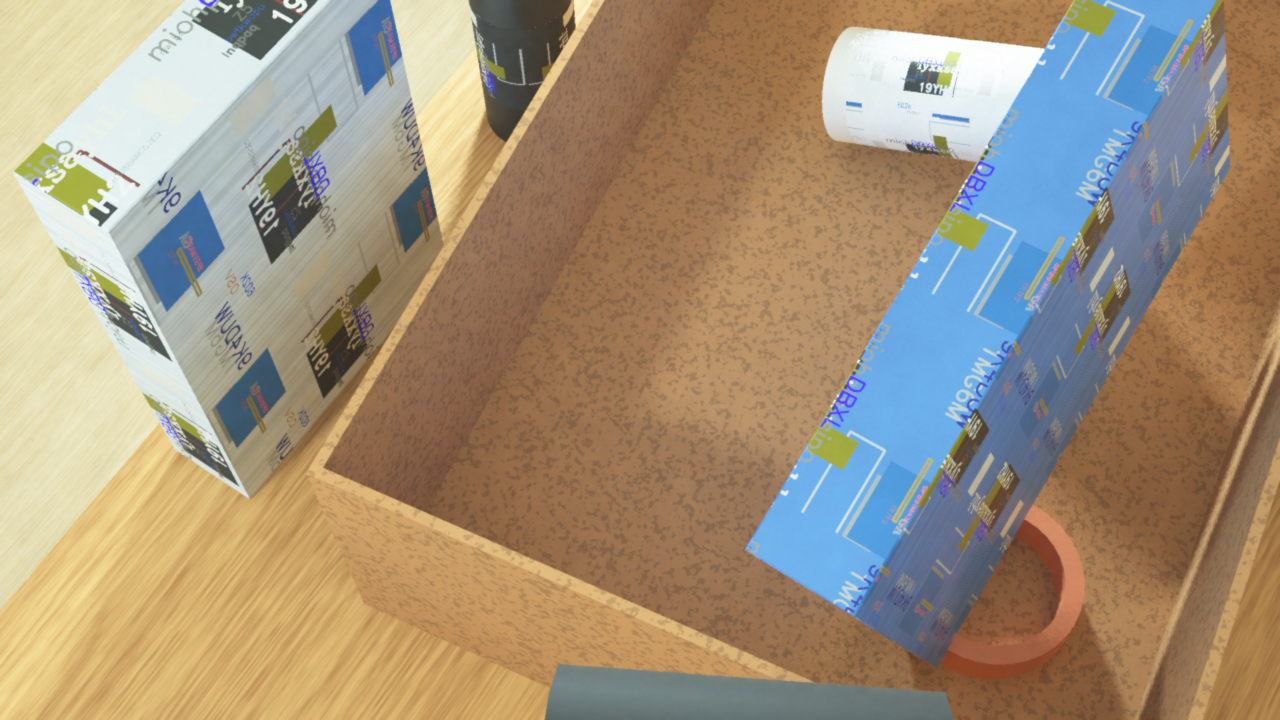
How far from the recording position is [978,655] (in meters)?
0.897

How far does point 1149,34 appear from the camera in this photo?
0.738 meters

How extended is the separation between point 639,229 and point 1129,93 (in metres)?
0.379

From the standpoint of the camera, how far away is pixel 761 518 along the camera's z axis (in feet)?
3.152

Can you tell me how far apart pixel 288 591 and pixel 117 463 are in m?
1.021

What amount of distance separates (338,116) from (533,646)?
276 mm

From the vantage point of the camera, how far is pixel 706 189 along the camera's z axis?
106.3cm

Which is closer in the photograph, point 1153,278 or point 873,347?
point 873,347

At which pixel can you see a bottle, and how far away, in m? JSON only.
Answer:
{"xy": [921, 91], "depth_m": 0.993}

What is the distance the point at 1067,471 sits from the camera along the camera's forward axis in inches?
38.23

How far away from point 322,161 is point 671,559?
11.20 inches

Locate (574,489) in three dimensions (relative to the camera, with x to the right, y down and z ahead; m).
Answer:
(-0.036, 0.072, 0.971)

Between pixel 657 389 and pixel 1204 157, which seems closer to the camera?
pixel 1204 157

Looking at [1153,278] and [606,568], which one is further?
[606,568]

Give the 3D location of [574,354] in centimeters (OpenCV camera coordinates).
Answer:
(-3.8, -0.3, 101.1)

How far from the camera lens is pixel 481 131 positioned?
3.577ft

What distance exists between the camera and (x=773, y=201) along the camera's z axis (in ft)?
3.473

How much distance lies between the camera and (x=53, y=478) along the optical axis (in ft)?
6.204
